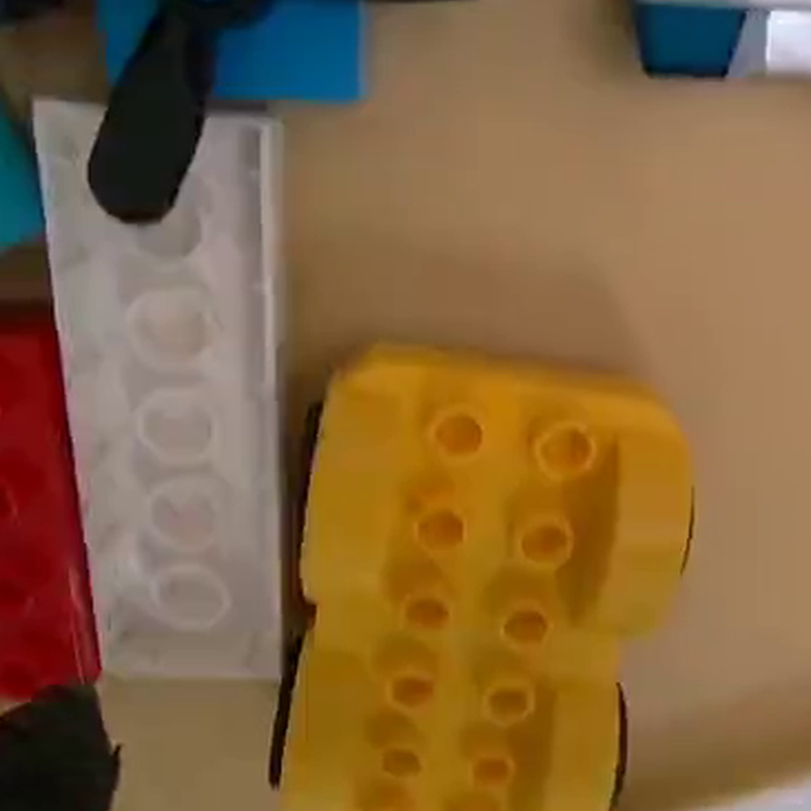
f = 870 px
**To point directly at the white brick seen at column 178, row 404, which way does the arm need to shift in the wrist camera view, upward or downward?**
Up, in the camera frame.

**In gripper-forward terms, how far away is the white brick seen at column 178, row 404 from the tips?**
About 5.3 cm.

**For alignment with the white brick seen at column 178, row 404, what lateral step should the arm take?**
That's 5.3 cm left.

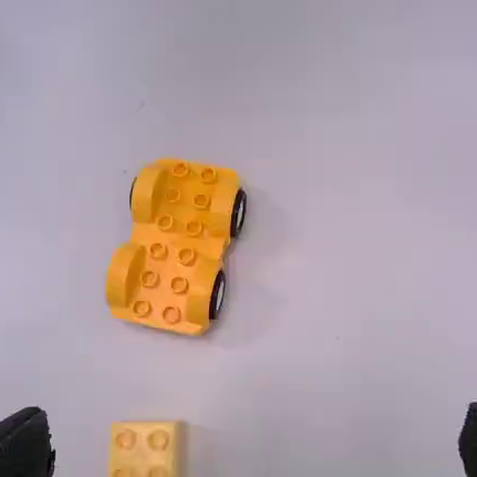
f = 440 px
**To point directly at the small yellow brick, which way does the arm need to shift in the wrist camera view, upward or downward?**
Down, in the camera frame.

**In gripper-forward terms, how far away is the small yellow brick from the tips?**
About 7.1 cm.

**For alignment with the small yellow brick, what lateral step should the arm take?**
That's 5.2 cm left.

